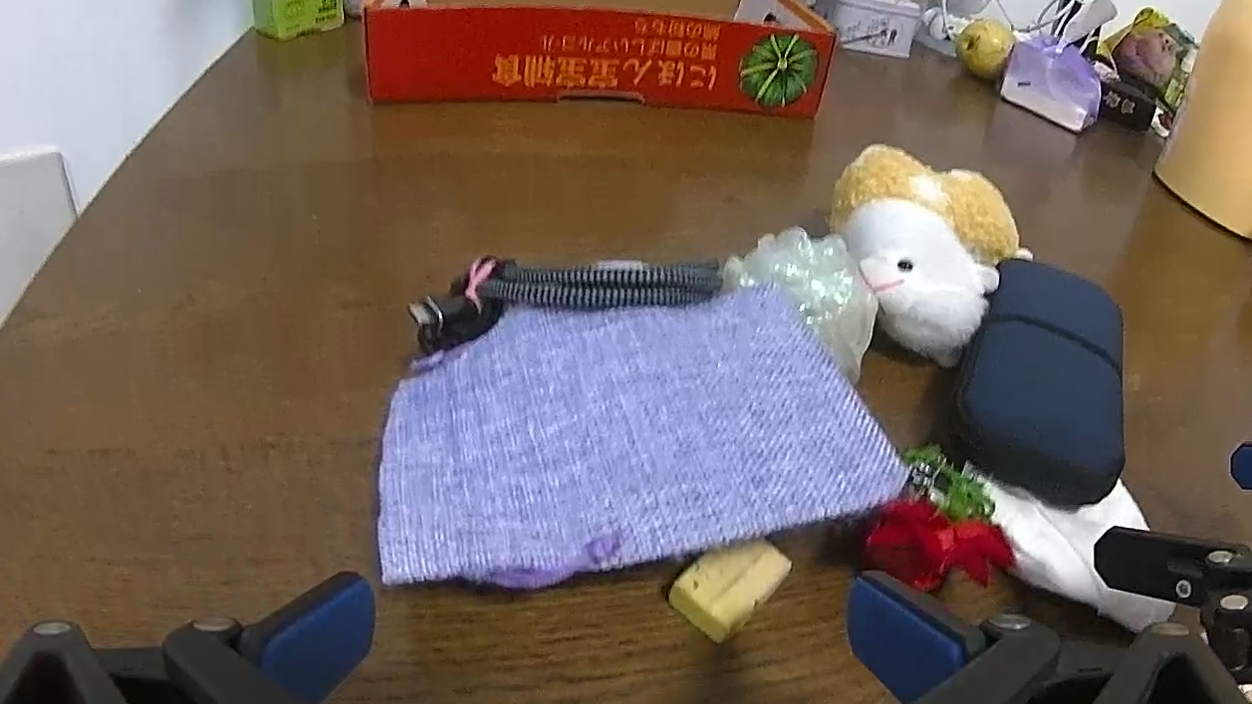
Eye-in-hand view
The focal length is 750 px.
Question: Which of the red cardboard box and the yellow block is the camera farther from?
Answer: the red cardboard box

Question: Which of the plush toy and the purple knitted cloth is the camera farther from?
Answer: the plush toy

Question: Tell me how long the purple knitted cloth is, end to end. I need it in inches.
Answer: 5.5 in

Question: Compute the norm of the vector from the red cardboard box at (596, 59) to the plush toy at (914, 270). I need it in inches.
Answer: 11.3 in

